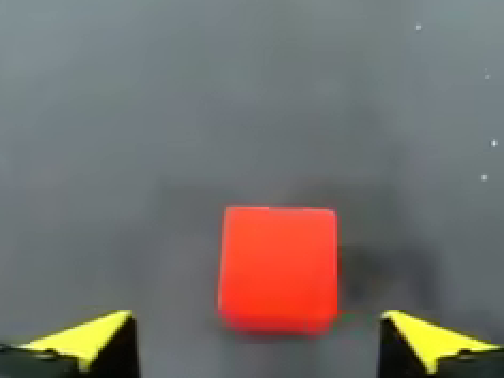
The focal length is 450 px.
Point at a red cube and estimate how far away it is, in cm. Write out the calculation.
Pixel: (276, 265)
Endpoints: (219, 269), (339, 272)
Apparent span = sqrt((339 - 219)^2 + (272 - 269)^2) = 120 px
Real span ≈ 3.0 cm
Distance from the camera = focal length * real span / apparent span = 450 * 3.0 / 120 = 11.2 cm
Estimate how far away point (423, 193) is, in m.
0.154
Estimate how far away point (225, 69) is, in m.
0.181
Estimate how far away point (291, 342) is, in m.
0.131
